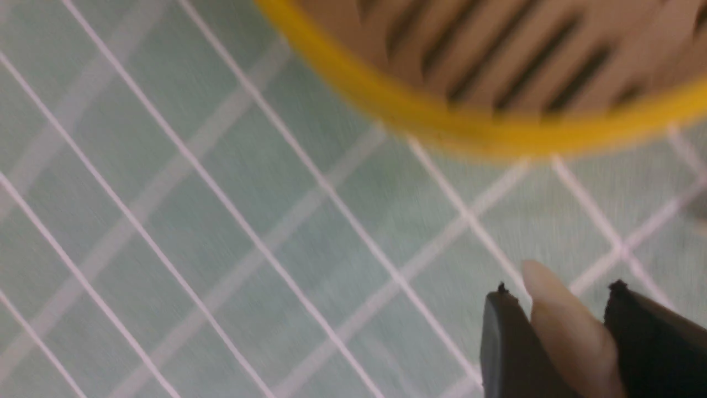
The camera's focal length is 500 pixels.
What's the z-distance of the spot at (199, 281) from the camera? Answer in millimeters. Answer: ~232 mm
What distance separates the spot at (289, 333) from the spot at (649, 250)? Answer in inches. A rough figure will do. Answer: ~6 in
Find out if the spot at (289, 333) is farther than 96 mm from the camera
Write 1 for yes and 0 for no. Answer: 1
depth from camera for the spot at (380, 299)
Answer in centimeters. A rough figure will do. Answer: ~22 cm
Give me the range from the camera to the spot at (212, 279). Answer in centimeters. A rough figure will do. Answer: ~23 cm
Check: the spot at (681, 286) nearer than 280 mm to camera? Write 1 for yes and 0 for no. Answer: 1
